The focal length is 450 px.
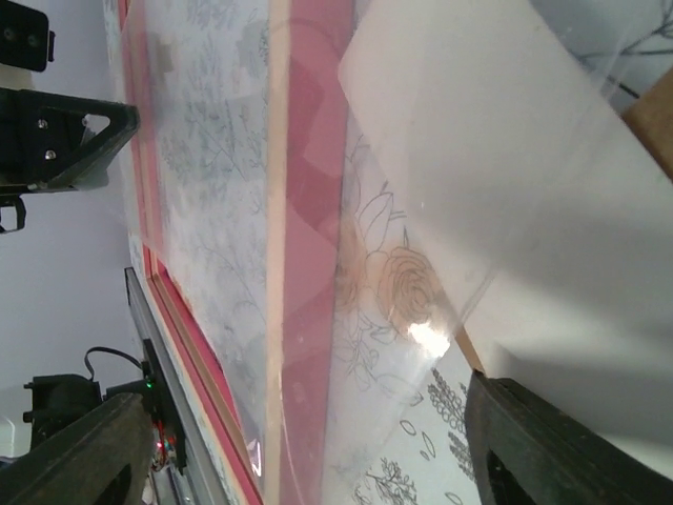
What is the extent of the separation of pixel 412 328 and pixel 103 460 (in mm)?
83

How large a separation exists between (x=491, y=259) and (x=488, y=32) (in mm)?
44

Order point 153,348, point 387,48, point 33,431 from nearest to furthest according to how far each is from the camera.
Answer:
point 387,48
point 33,431
point 153,348

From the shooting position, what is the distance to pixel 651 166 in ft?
0.221

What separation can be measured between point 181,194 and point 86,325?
590mm

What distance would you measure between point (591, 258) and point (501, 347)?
0.094ft

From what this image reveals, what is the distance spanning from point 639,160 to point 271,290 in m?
0.112

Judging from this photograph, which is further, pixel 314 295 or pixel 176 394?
pixel 176 394

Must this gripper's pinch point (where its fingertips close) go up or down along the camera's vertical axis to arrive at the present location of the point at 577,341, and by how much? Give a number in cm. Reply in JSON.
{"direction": "up", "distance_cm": 1.9}

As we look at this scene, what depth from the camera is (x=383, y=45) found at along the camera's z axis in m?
0.117

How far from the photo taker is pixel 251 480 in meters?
0.240

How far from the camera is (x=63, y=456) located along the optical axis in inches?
2.38

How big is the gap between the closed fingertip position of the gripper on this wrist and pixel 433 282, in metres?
0.045

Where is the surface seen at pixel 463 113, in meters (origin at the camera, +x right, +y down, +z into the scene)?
(0.026, -0.029, 0.096)

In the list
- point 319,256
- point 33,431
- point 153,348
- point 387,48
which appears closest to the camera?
point 387,48

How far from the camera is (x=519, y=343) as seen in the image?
92 mm

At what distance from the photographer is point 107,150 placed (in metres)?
0.302

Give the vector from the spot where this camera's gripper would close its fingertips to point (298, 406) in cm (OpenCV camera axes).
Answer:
(-0.9, 2.3, 7.4)

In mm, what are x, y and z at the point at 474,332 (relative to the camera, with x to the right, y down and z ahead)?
(31, 18, 103)

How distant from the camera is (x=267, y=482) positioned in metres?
0.194

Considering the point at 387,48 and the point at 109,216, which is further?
the point at 109,216

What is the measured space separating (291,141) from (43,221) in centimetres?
71.6

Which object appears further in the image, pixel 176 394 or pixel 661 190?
pixel 176 394

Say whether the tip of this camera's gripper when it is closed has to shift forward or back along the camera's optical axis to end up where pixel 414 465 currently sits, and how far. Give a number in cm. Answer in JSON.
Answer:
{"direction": "forward", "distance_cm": 3.7}

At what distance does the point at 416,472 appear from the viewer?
0.132 m

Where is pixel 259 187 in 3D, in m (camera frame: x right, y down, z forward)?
(-0.035, -0.029, 0.202)

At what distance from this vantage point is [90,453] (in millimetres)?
61
